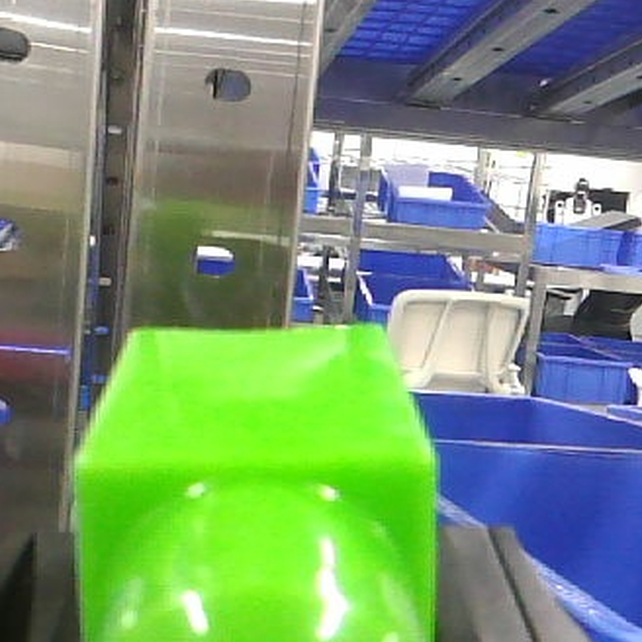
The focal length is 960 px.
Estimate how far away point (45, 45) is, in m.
0.26
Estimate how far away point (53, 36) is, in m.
0.26
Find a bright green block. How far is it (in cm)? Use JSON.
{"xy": [255, 472], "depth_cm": 8.7}
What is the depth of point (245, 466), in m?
0.09
